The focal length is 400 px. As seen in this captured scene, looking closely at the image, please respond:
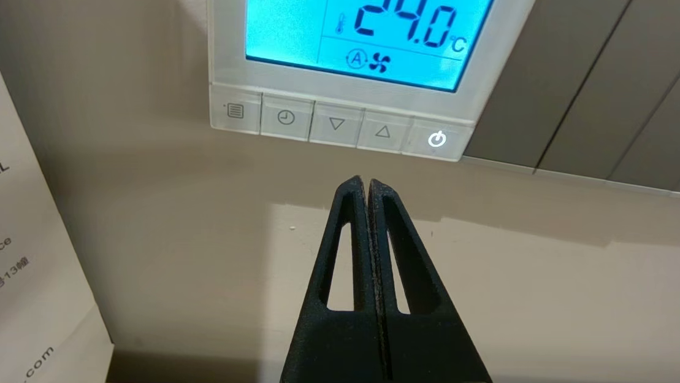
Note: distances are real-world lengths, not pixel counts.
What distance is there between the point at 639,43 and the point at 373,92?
0.262 ft

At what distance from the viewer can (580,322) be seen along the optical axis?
0.794 ft

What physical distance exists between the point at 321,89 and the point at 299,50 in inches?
0.52

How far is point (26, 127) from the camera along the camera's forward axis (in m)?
0.14

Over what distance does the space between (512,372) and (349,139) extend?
0.792 feet

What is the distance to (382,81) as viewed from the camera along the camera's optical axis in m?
0.12

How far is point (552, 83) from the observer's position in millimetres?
126

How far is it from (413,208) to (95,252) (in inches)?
6.01

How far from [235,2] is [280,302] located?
15.9 centimetres

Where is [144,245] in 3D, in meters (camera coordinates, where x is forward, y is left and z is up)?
(0.187, 0.093, -0.026)

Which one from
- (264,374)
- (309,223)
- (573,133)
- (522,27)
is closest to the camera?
(522,27)

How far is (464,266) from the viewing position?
0.670ft

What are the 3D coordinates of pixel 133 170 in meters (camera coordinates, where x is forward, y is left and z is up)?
(0.159, 0.083, 0.008)

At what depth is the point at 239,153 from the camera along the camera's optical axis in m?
0.16

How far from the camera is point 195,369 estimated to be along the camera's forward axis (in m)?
0.27

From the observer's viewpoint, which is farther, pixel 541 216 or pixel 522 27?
pixel 541 216

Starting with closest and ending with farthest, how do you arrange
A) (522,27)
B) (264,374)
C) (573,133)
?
(522,27) → (573,133) → (264,374)

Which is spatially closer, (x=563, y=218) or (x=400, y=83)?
(x=400, y=83)

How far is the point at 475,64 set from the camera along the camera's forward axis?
0.391 ft

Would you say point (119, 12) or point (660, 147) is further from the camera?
point (660, 147)

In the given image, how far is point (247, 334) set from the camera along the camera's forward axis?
23.9 centimetres

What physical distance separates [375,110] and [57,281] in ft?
0.50

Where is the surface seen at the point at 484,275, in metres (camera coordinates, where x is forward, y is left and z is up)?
(0.209, -0.076, -0.044)
